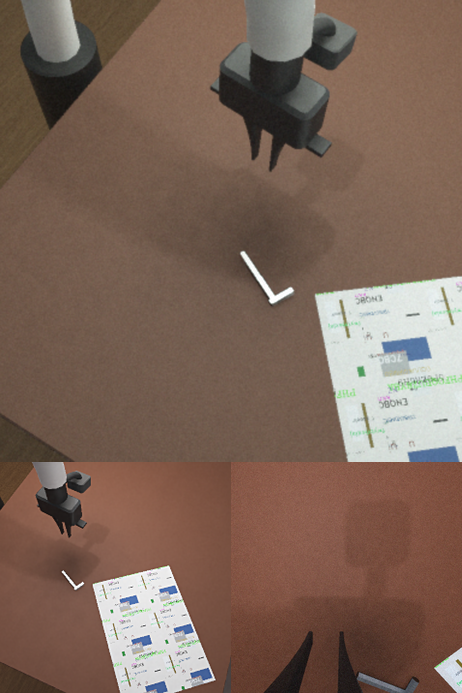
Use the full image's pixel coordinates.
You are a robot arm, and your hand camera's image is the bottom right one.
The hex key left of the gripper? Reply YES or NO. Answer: NO.
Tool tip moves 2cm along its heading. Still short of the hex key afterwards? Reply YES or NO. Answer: YES.
